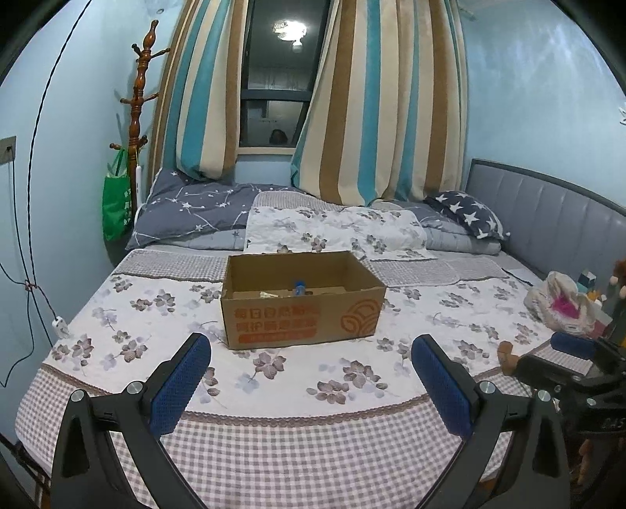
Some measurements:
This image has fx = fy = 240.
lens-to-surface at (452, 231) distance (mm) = 1090
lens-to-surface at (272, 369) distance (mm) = 418
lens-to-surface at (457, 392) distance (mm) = 65
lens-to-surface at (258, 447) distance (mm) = 269
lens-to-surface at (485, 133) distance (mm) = 1194
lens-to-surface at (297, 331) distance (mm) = 466
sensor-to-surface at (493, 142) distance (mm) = 1157
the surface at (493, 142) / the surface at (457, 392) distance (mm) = 1906
